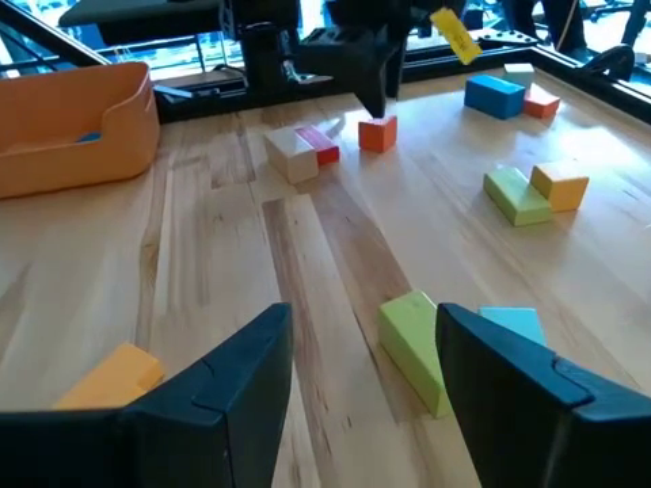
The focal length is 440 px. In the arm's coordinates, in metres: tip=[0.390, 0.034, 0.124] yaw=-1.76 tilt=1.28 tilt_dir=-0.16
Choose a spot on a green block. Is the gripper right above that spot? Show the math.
Green block: pixel (414, 344)
Going straight down, the gripper lands: below the picture
Offset right in the picture ≈ 0.025 m
Offset up in the picture ≈ 0.073 m
Picture right, in the arm's axes = (cos(yaw), sin(yaw)) = (cos(-1.76), sin(-1.76)) = (-0.188, -0.982)
Picture up, in the arm's axes = (-sin(yaw), cos(yaw)) = (0.982, -0.188)
Move = offset right × picture right + offset up × picture up = 0.025 × (-0.188, -0.982) + 0.073 × (0.982, -0.188) = (0.067, -0.038) m
New position = tip + move = (0.390, 0.034) + (0.067, -0.038) = (0.457, -0.004) m
Distance to move = √(0.067² + (-0.038)²) = 0.077 m
Lined up (within 0.02 m)? 0.077 ≥ 0.02, so no
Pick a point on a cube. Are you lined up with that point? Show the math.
Cube: pixel (377, 132)
Going straight down, the gripper lands: below the picture
Offset right in the picture ≈ 0.030 m
Offset up in the picture ≈ 0.337 m
Picture right, in the arm's axes = (cos(yaw), sin(yaw)) = (cos(-1.76), sin(-1.76)) = (-0.188, -0.982)
Picture up, in the arm's axes = (-sin(yaw), cos(yaw)) = (0.982, -0.188)
Move = offset right × picture right + offset up × picture up = 0.030 × (-0.188, -0.982) + 0.337 × (0.982, -0.188) = (0.325, -0.093) m
New position = tip + move = (0.390, 0.034) + (0.325, -0.093) = (0.715, -0.059) m
Distance to move = √(0.325² + (-0.093)²) = 0.338 m
Lined up (within 0.02 m)? 0.338 ≥ 0.02, so no
